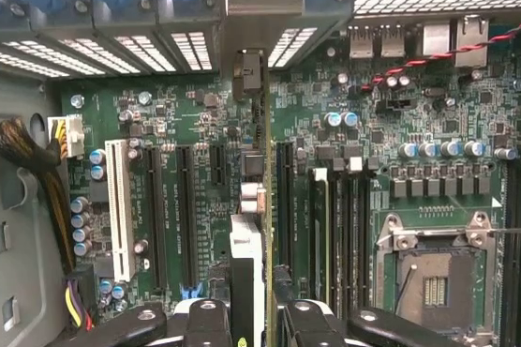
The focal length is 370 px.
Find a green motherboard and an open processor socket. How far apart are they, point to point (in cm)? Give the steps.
Green motherboard: pixel (181, 125), depth ≈ 22.8 cm
Open processor socket: pixel (432, 279), depth ≈ 23.5 cm
Difference in the image plane ≈ 18.8 cm
Depth difference = 23.5 - 22.8 = 0.7 cm
Distance = sqrt(difference in the image plane^2 + depth difference^2) = sqrt(18.8^2 + 0.7^2) = 18.8 cm
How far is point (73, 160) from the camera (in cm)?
23.0
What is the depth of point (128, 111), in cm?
22.6
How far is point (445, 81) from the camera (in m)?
0.22
